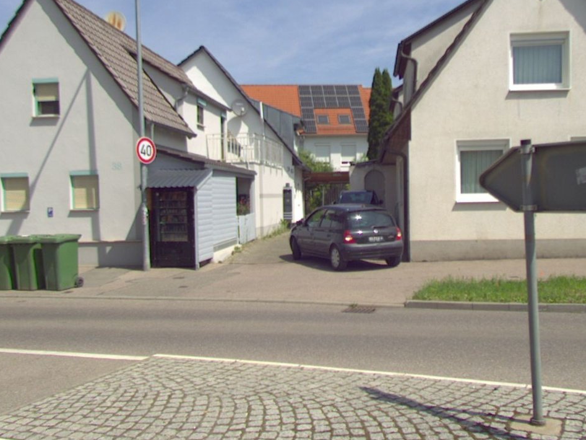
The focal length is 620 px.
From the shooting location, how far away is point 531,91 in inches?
566

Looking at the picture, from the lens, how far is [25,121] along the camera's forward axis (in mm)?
15866

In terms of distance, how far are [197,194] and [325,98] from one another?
4066 centimetres

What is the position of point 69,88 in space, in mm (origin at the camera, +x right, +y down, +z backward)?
(-5631, -3215, -15678)

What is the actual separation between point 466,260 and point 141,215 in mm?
8078

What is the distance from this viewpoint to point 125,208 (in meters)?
15.6

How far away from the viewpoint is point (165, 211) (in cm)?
1500

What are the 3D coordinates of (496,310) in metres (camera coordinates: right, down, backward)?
(2.88, 1.23, -8.66)

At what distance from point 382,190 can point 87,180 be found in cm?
1368

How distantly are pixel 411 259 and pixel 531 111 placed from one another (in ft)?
14.5

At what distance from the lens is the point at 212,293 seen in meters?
11.4

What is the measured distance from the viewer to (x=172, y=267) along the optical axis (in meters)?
14.7

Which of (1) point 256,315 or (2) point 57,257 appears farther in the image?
(2) point 57,257

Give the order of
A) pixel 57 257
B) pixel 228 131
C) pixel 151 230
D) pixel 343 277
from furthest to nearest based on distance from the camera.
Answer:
1. pixel 228 131
2. pixel 151 230
3. pixel 343 277
4. pixel 57 257

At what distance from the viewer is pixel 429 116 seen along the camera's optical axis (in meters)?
14.7

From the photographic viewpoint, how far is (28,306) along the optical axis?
35.9 ft

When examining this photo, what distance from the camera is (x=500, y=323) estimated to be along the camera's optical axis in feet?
25.8

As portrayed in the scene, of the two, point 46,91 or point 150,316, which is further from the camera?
point 46,91

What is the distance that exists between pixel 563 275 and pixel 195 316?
7325 mm

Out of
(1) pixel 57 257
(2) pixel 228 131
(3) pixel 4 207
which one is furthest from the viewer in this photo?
(2) pixel 228 131

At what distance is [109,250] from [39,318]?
19.3 ft

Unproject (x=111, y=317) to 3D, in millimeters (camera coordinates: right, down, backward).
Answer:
(-2810, 1458, -9598)
